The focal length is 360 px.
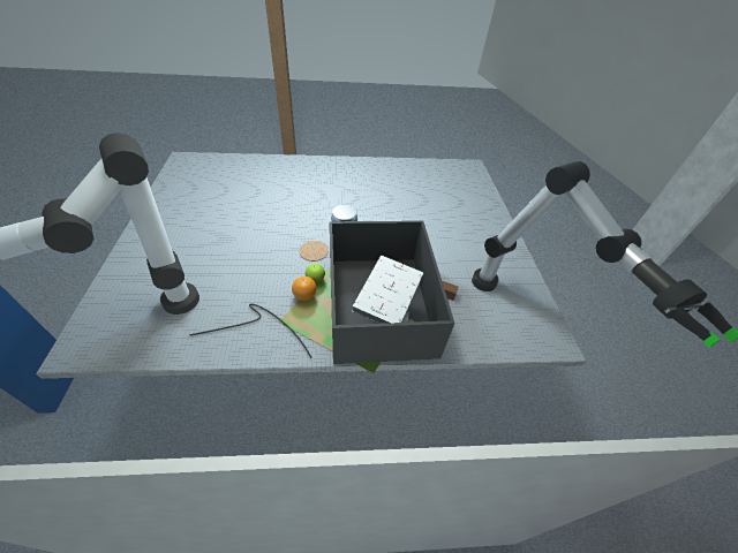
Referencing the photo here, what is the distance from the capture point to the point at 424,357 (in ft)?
3.30

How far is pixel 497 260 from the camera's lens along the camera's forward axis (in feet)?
3.66

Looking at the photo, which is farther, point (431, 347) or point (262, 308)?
point (262, 308)

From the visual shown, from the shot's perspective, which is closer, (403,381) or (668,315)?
(668,315)

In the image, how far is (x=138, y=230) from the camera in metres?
0.87

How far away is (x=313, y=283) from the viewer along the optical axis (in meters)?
1.10

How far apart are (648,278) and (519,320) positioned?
402mm

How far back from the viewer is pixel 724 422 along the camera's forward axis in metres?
1.91

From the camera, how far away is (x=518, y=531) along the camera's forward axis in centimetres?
122.0

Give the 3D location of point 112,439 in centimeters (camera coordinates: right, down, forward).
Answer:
(-117.7, 74.9, 166.9)

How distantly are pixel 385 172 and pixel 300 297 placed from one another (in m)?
0.84

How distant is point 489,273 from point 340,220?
0.51 m

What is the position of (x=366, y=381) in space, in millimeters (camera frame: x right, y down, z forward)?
(-15, 562, 1939)

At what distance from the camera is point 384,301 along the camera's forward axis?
38.00 inches

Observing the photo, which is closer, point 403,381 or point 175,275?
point 175,275

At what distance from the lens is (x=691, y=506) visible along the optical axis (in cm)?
162.7

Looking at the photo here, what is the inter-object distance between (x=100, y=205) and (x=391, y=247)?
788 mm
